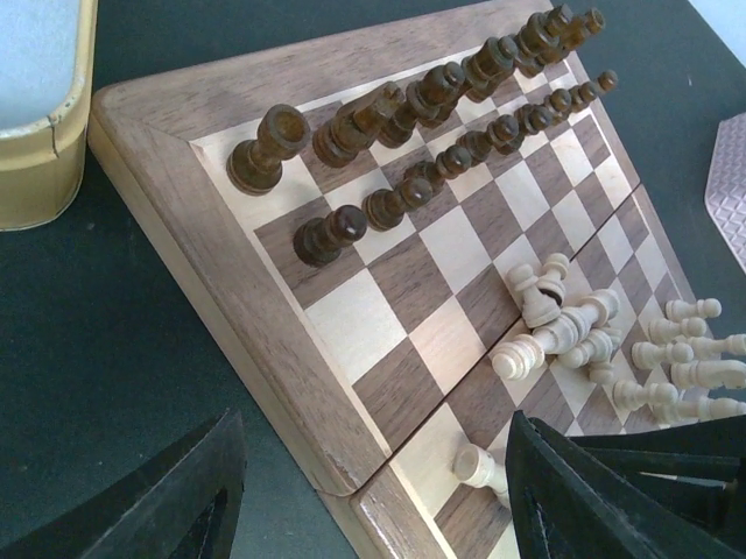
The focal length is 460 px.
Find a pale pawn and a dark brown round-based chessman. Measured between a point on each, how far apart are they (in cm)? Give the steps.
Pale pawn: at (478, 471), depth ≈ 16.1 cm
Dark brown round-based chessman: at (254, 160), depth ≈ 13.5 cm
Difference across the image ≈ 12.6 cm
Depth difference = 16.1 − 13.5 = 2.6 cm
Straight-line distance = √(difference across the image² + depth difference²) = √(12.6² + 2.6²) = 12.9 cm
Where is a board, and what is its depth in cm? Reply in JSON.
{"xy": [351, 349], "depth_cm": 15.5}
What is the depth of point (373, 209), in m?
0.166
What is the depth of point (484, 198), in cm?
21.2
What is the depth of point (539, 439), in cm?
7.8
